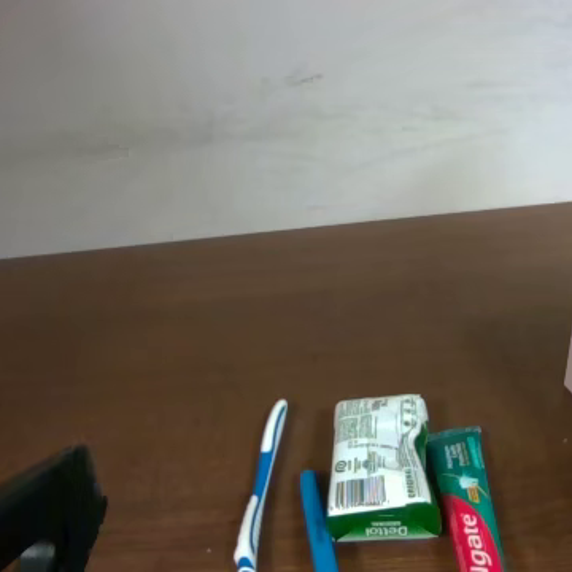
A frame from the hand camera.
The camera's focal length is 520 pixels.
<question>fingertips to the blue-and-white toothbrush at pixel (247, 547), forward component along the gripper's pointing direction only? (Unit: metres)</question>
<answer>0.102 metres</answer>
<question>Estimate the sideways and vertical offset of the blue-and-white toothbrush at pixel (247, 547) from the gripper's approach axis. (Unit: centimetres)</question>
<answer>5.2 centimetres left / 15.7 centimetres down</answer>
